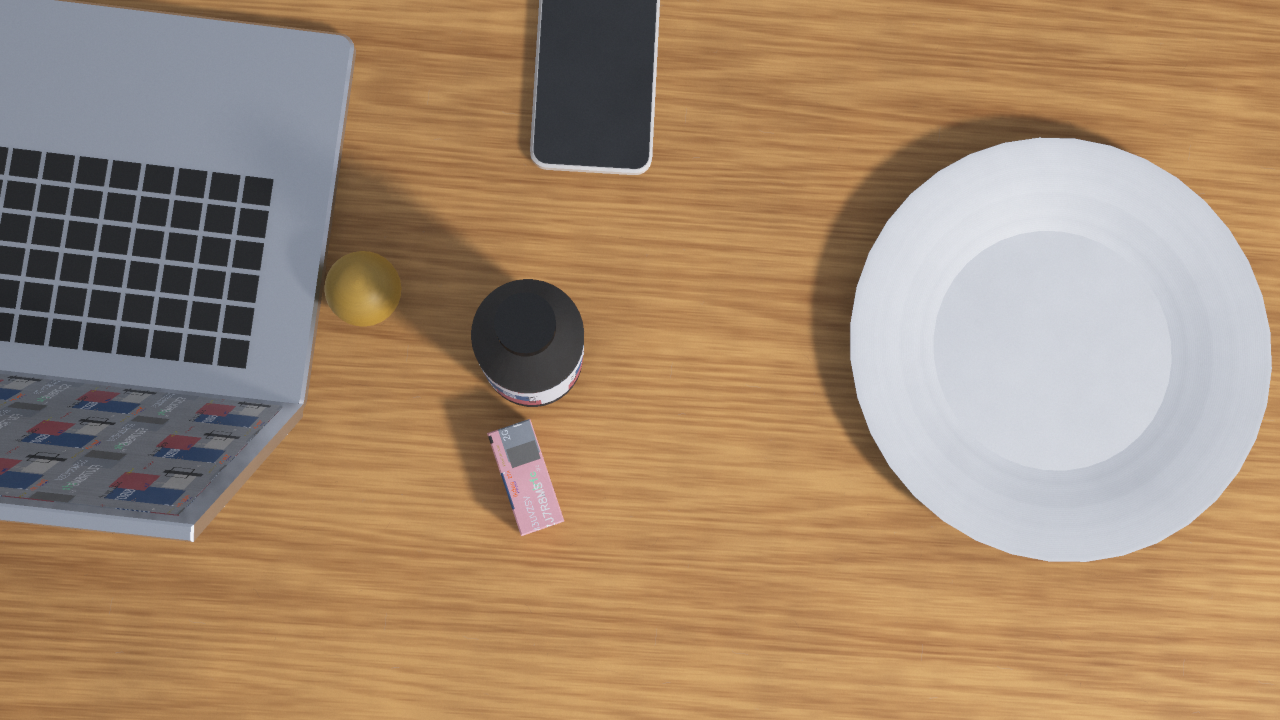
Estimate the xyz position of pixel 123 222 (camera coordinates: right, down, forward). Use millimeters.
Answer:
(-296, -79, 794)

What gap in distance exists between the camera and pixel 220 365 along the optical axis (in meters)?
0.79

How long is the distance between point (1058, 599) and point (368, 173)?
0.47 m

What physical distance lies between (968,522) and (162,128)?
1.694ft

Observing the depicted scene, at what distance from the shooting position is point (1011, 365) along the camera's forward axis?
81.7cm

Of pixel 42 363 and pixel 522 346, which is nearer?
pixel 522 346

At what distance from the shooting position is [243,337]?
78.9 centimetres

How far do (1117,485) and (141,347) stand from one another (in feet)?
1.86

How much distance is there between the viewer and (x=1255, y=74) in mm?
851

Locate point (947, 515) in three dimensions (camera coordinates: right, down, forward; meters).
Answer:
(0.175, 0.089, 0.789)

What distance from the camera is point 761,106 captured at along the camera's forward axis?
833 mm

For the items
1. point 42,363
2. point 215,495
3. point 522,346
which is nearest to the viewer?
point 215,495

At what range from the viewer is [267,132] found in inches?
31.66

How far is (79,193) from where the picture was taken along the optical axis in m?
0.79

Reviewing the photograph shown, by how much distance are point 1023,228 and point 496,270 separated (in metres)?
0.32

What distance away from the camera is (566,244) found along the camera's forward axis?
817 mm

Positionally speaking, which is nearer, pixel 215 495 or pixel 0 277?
pixel 215 495
